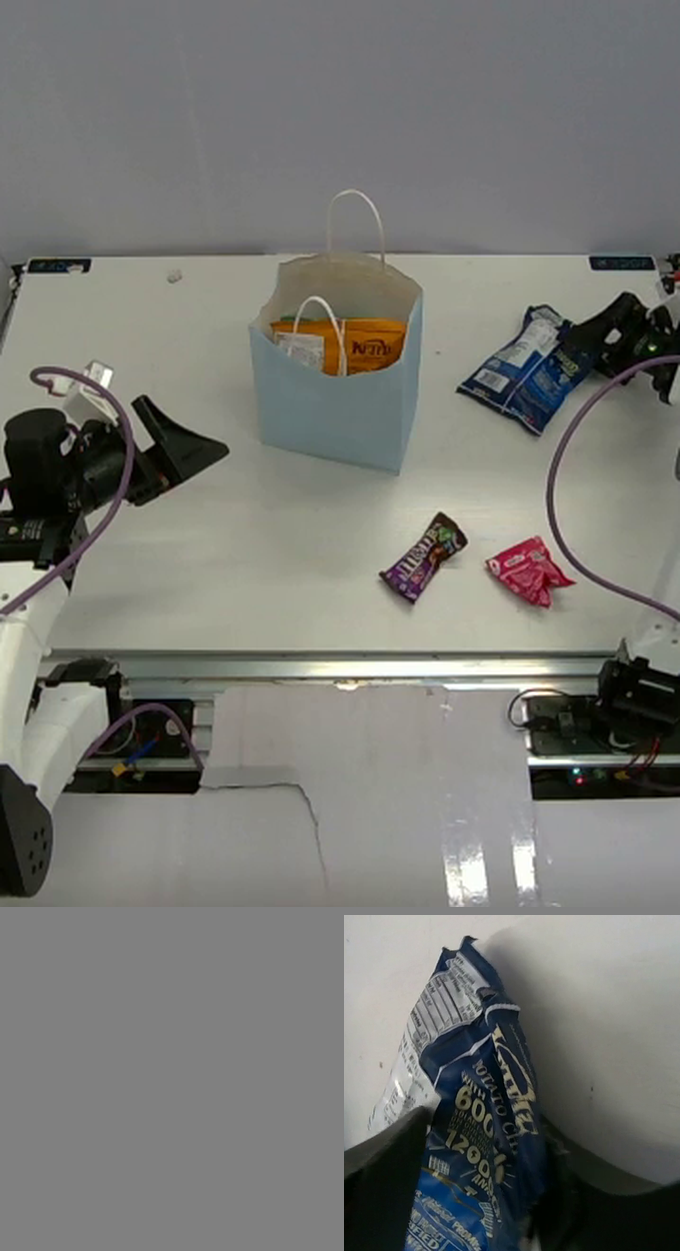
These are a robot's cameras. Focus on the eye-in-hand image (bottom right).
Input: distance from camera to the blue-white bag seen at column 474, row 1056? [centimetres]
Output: about 12.7 centimetres
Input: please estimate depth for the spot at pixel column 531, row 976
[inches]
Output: about 6.0 inches
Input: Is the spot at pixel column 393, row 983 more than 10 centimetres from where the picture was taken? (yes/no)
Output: yes
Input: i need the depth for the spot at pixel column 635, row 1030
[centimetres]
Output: about 11.6 centimetres
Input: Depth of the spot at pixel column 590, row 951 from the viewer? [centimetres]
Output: about 13.0 centimetres
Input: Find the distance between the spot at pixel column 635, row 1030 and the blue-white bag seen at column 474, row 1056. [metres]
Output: about 0.058 metres
